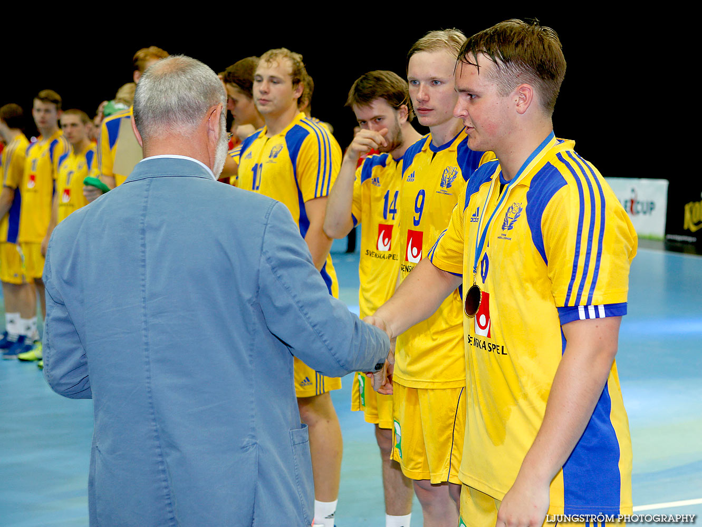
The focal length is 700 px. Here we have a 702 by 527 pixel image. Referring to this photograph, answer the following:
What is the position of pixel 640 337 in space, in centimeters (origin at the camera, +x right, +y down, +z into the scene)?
(288, 74, 700)

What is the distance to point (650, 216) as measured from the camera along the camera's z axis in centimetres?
1421

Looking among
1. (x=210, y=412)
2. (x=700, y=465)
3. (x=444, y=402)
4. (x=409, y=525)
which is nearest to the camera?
(x=210, y=412)

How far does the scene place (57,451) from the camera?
432cm

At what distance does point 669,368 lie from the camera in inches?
234

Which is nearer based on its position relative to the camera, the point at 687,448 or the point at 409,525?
the point at 409,525

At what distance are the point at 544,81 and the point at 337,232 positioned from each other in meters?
1.72

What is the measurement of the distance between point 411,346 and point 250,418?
51.8 inches

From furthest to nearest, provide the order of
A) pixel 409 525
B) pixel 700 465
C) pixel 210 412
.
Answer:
pixel 700 465 → pixel 409 525 → pixel 210 412

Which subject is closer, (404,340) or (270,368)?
(270,368)

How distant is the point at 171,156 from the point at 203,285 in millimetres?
317

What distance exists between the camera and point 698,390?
5.37 m

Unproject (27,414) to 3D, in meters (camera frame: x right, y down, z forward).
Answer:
(-2.30, 1.07, 5.00)

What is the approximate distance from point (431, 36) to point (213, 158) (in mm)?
1407

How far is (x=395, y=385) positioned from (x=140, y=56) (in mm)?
2629

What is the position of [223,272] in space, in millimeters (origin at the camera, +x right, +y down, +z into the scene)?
(-266, 18, 1470)

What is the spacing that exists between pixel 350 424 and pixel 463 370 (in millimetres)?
2349

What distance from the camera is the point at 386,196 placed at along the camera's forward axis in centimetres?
331

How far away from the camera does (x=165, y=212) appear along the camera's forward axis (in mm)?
1490

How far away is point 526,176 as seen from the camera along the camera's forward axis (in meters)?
1.67

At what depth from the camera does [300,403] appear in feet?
11.4

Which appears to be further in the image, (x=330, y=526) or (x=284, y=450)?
(x=330, y=526)

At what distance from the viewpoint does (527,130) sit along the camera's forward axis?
172 centimetres
